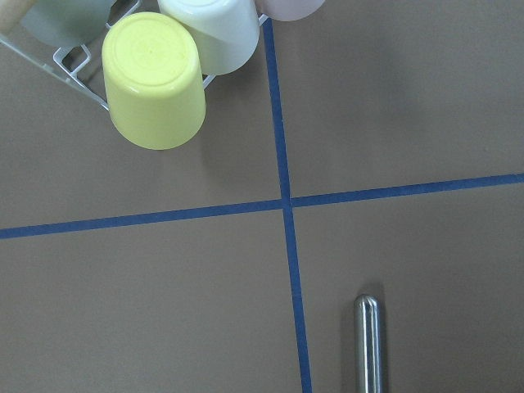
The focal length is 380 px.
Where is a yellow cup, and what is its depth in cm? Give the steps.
Pixel: (150, 53)
Edge pixels: (105, 87), (201, 74)
Size in pixels = √((201 - 105)² + (87 - 74)²) = 97 px
Actual size ≈ 6.1 cm
Depth = focal length · actual size / size in pixels = 380 · 6.1 / 97 = 23.9 cm
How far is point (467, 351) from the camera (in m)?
0.381
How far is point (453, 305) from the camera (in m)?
0.381
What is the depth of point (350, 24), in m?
0.383
